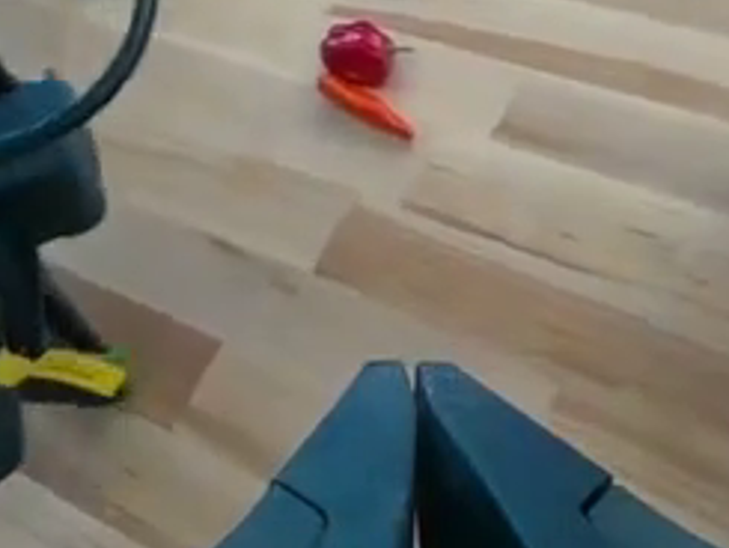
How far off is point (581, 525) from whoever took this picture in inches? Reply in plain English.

2.7 inches, roughly.

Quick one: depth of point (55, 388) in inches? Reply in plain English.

The depth is 15.3 inches.

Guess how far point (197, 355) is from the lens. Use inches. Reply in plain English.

Close to 16.4 inches.

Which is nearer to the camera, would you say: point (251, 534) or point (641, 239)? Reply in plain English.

Point (251, 534), by the look of it.

